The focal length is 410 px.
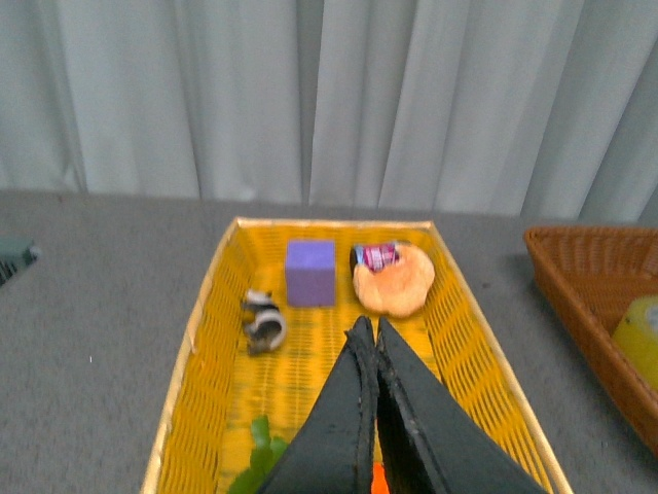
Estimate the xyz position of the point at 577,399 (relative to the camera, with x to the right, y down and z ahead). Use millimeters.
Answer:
(252, 148, 411)

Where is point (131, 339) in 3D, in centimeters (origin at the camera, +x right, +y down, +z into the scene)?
(-21.6, 9.4, 44.6)

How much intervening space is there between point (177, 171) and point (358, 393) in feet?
2.283

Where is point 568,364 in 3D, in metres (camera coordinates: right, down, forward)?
(0.265, 0.123, 0.449)

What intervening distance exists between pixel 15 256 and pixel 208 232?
25.2 cm

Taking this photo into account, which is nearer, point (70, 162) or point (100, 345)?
point (100, 345)

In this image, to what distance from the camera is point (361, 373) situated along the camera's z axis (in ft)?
0.253

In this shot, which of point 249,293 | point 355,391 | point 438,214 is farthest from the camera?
point 438,214

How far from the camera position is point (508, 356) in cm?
45.3

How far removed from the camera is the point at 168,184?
0.711m

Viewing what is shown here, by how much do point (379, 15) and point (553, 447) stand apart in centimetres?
55.8

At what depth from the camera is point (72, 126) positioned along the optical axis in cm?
67.2

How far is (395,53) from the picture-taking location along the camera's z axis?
59.5 cm

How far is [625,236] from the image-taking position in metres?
0.570

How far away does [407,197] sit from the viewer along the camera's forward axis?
0.716 metres

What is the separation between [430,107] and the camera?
61.7 cm

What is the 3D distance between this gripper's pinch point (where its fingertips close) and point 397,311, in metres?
0.366

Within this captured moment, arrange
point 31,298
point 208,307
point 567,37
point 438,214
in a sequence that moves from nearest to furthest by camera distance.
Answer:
1. point 208,307
2. point 31,298
3. point 567,37
4. point 438,214

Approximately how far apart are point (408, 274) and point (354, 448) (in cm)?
41.6

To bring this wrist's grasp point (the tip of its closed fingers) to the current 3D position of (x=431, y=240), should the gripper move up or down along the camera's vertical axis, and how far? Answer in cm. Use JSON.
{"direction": "up", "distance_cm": 3.5}

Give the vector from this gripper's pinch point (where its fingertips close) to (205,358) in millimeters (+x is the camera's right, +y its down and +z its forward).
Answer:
(-120, 76, 263)

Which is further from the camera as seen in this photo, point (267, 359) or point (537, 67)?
point (537, 67)

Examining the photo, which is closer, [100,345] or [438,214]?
[100,345]

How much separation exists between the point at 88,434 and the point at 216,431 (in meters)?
0.115

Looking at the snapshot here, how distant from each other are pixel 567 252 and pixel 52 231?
757 mm

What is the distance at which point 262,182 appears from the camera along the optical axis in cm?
70.8

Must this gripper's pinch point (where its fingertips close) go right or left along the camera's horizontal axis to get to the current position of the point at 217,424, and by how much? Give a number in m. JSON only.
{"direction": "left", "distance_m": 0.104}
